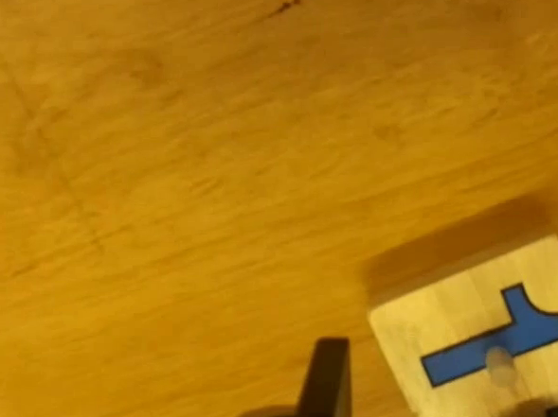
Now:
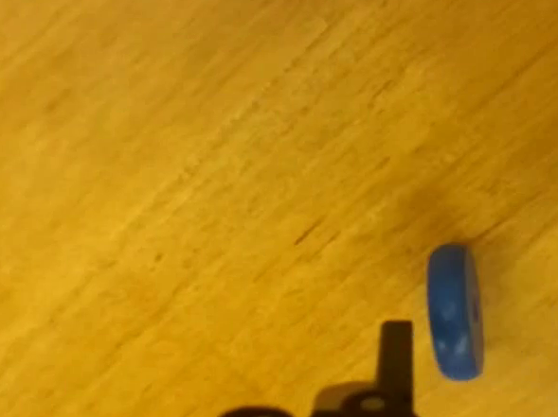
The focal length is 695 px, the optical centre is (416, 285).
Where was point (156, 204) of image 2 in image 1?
out of view
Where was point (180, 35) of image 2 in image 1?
out of view
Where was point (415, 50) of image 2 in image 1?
out of view
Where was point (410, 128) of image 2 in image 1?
out of view
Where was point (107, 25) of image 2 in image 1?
out of view
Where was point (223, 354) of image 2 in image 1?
out of view
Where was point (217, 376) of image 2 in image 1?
out of view
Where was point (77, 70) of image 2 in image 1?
out of view
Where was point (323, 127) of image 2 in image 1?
out of view
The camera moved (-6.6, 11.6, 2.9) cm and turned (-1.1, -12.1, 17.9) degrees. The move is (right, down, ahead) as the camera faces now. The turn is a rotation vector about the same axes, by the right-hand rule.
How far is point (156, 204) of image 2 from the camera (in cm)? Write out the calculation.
Match in image 1: out of view, so can't triangulate
Estimated depth ≈ 21.1 cm
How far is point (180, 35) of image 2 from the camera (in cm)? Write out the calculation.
Match in image 1: out of view, so can't triangulate
Estimated depth ≈ 19.3 cm
